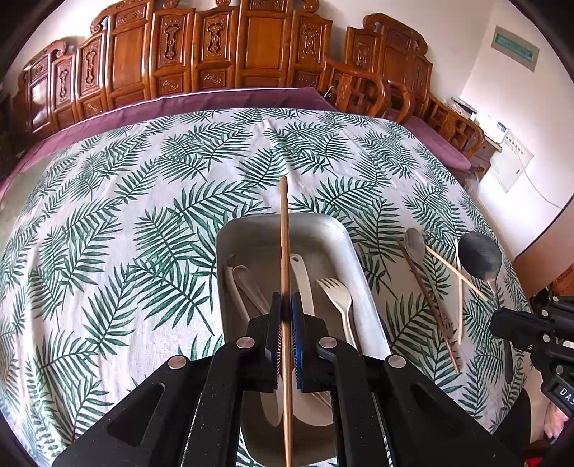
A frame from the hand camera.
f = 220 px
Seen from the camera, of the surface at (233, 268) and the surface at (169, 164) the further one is the surface at (169, 164).
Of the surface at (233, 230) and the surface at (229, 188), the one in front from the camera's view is the surface at (233, 230).
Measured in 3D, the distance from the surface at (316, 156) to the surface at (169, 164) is 10.2 inches.
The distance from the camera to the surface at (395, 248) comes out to 11.0 inches.
